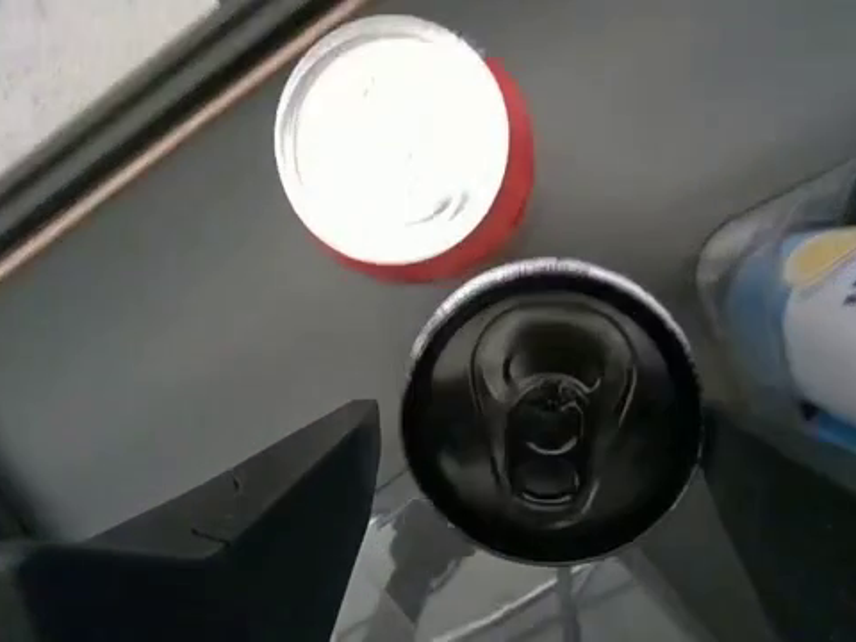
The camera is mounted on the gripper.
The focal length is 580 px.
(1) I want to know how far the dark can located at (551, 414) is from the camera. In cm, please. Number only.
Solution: 10.0
